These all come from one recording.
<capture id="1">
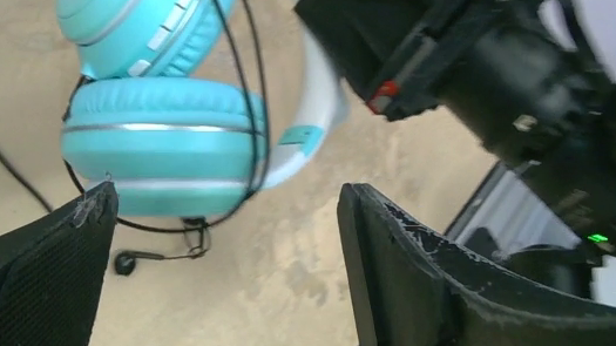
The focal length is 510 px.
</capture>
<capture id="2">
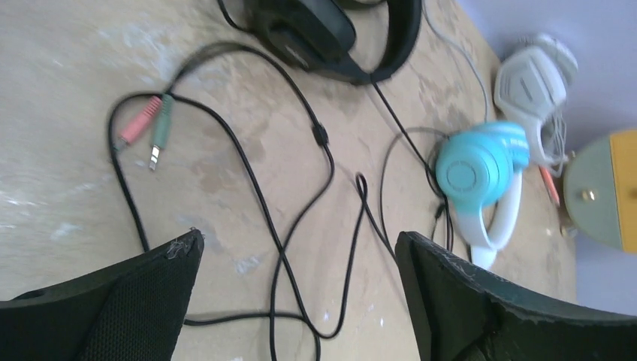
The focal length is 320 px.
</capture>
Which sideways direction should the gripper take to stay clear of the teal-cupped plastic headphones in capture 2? left
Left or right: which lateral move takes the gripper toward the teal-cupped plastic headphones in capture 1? left
